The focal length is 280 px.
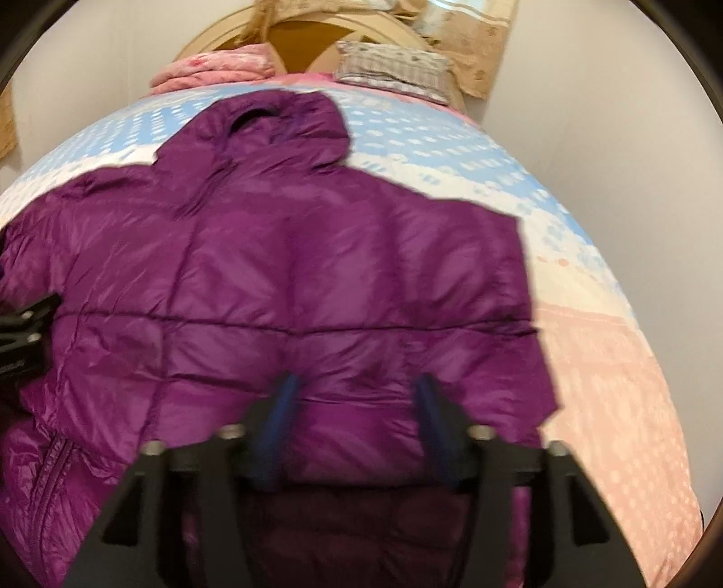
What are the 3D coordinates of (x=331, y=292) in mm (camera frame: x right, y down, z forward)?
(-10, -8, 137)

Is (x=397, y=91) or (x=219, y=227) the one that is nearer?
(x=219, y=227)

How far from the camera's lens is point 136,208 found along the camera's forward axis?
0.519 ft

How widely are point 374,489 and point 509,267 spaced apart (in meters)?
0.147

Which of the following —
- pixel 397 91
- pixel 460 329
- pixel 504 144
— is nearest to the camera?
pixel 460 329

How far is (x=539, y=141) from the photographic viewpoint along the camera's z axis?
3.959 ft

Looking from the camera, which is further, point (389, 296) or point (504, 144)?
point (504, 144)

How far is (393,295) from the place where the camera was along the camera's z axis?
0.141 m

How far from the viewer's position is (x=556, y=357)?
6.19 inches

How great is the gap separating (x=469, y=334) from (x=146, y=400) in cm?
15.1

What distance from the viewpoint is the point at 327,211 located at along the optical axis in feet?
0.591

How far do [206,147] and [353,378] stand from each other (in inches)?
11.02

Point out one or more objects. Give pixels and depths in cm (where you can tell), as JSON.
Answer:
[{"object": "folded pink blanket", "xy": [212, 68]}, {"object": "purple hooded puffer jacket", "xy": [289, 271], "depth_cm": 14.3}, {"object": "grey checked pillow", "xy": [393, 68]}]

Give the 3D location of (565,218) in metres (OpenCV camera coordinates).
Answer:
(0.364, -0.156, 0.353)

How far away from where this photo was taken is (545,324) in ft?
0.574

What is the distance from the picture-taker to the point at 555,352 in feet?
0.524

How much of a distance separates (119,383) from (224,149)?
26.0cm

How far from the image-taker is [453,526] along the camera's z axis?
7.8 cm
